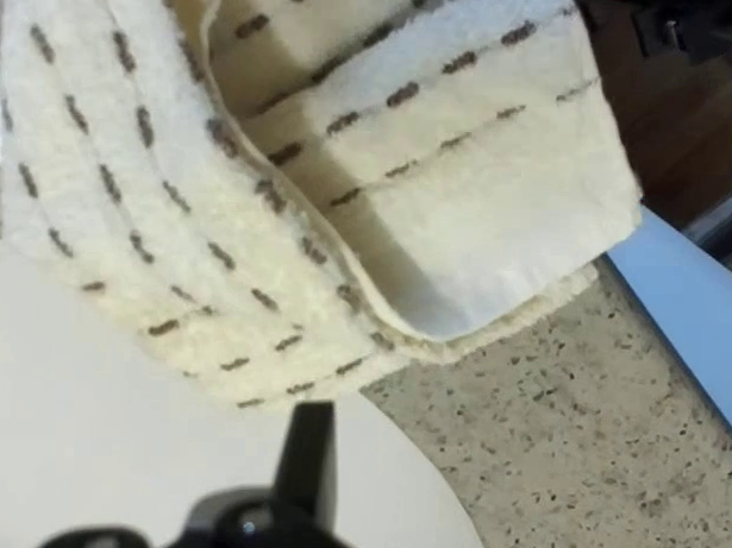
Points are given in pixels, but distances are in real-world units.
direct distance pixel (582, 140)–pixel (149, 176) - 12.5 centimeters.
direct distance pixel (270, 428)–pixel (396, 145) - 12.4 centimeters.
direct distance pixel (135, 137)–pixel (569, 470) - 22.0 centimeters.
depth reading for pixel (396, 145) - 25.4 centimeters.
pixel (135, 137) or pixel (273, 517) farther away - Pixel (135, 137).
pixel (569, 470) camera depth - 34.7 centimeters.
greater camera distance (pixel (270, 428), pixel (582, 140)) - Pixel (270, 428).
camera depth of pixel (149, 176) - 22.4 centimeters.
